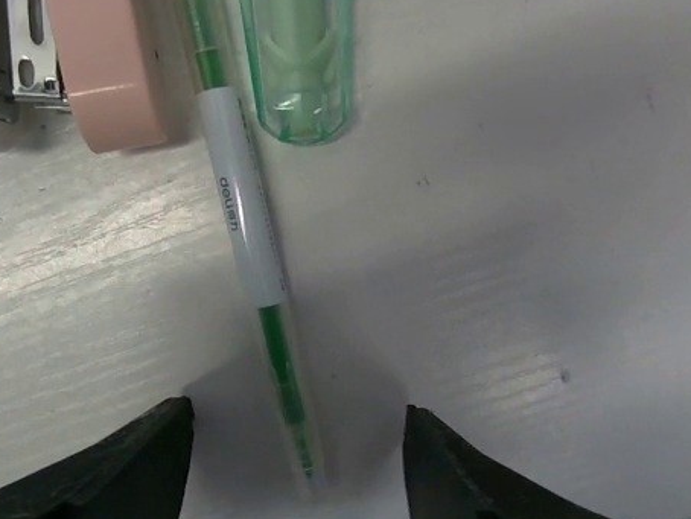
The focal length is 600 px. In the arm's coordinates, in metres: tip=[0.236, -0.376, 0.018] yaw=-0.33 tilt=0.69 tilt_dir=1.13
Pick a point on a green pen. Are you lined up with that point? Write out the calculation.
Green pen: at (229, 139)
Where the gripper would land if it went straight down: (293, 413)
Offset right in the picture ≈ -0.014 m
Offset up in the picture ≈ 0.066 m
Picture right, in the arm's axes = (cos(yaw), sin(yaw)) = (cos(-0.33), sin(-0.33)) = (0.946, -0.324)
Picture up, in the arm's axes = (-sin(yaw), cos(yaw)) = (0.324, 0.946)
Move = offset right × picture right + offset up × picture up = -0.014 × (0.946, -0.324) + 0.066 × (0.324, 0.946) = (0.008, 0.067) m
Goal = tip + move = (0.236, -0.376) + (0.008, 0.067) = (0.244, -0.309) m
Distance to move = √(0.008² + 0.067²) = 0.067 m
Lined up (within 0.02 m)? 0.067 ≥ 0.02, so no
